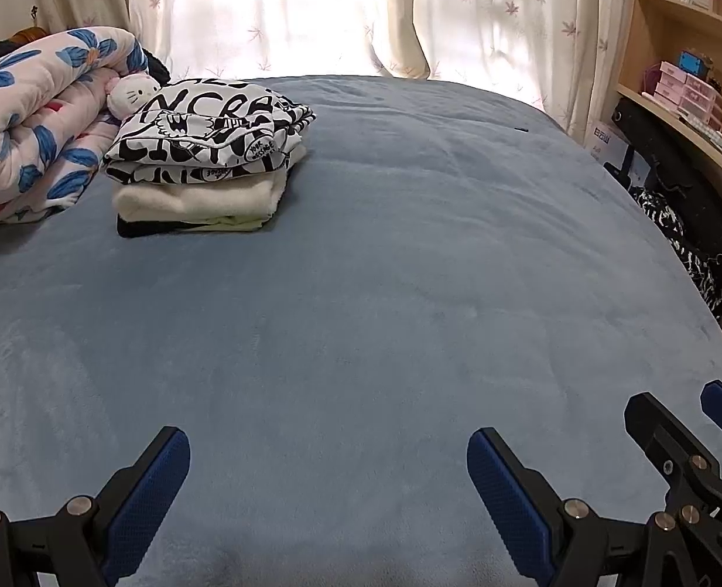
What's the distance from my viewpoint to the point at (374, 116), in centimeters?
The depth is 83.0 cm.
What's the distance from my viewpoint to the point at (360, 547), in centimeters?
The depth is 23.3 cm.
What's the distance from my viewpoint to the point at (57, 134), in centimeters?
The depth is 48.4 cm.
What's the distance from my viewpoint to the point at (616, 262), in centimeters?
The depth is 54.9 cm.
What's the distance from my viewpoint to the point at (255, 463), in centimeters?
The depth is 28.2 cm.
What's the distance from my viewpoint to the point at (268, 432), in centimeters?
The depth is 30.6 cm.
